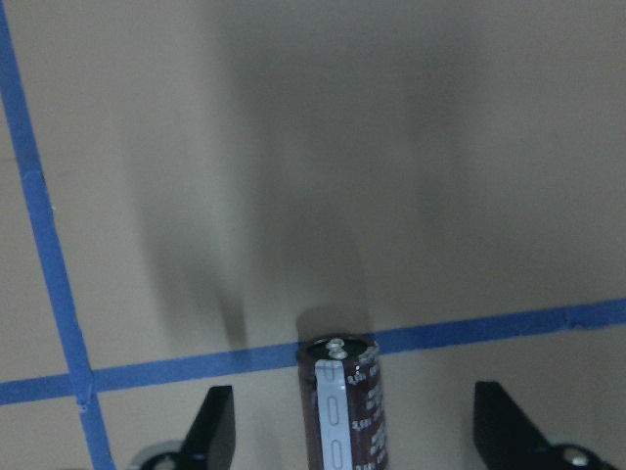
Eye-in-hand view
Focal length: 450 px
Question: i need the depth for pixel (x=417, y=226)
Measure in metres.
Answer: 0.18

Question: i need the depth for pixel (x=585, y=232)
Measure in metres.
Answer: 0.17

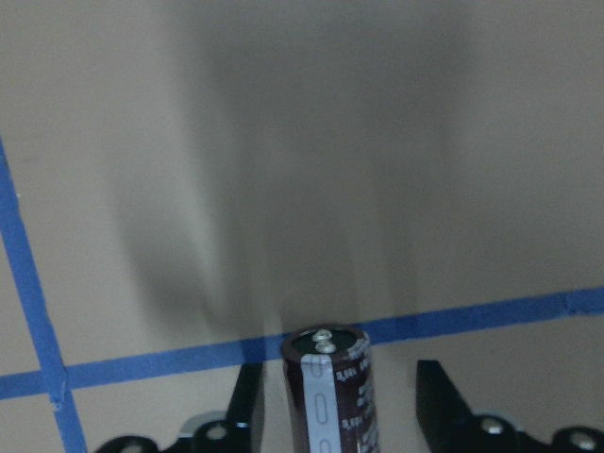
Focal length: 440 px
Question: i need the depth for pixel (x=557, y=407)
Measure in metres.
Answer: 0.17

Question: i need the depth for pixel (x=374, y=416)
Measure in metres.
Answer: 0.15

